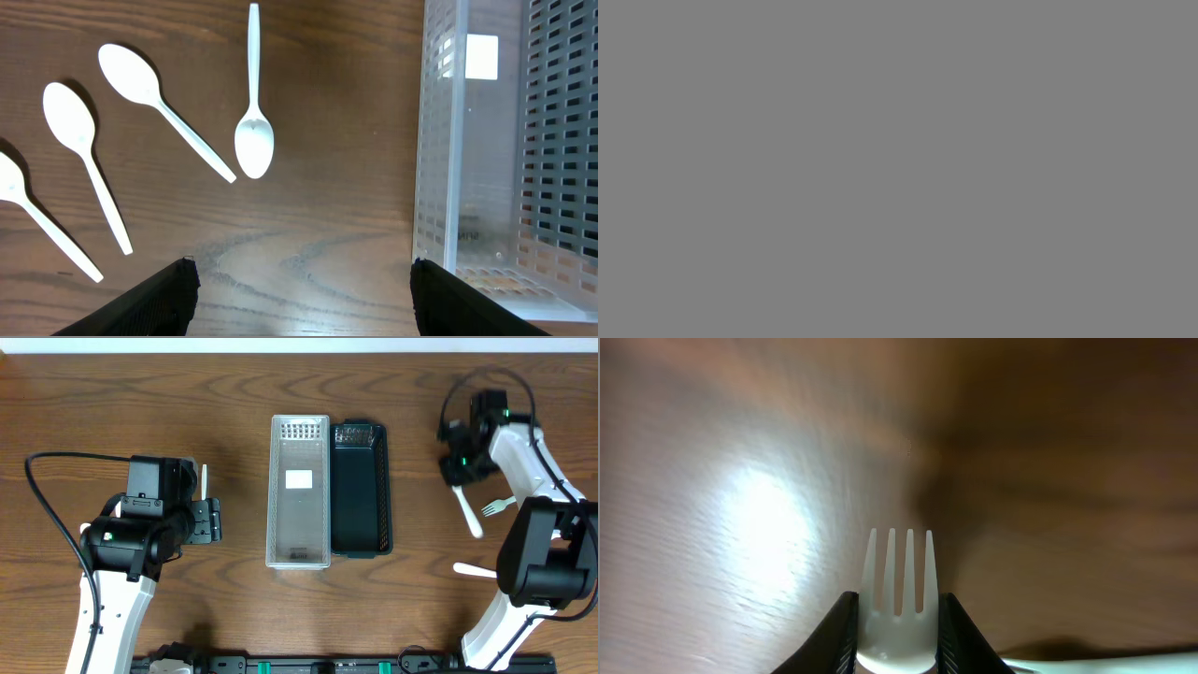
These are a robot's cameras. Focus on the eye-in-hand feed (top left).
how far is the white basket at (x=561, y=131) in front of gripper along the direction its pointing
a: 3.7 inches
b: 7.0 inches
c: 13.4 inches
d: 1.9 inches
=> b
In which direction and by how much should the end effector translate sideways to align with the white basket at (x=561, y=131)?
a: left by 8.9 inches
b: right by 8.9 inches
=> b
